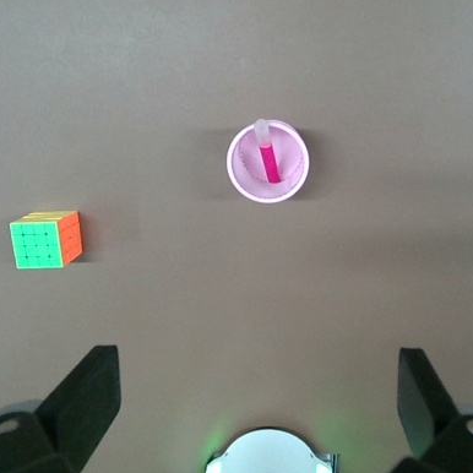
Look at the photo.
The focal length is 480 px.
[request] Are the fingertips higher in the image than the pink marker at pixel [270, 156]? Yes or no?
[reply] No.
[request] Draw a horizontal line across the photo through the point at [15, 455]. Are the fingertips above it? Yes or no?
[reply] Yes.
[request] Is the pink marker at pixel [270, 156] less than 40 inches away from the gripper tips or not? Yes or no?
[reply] Yes.
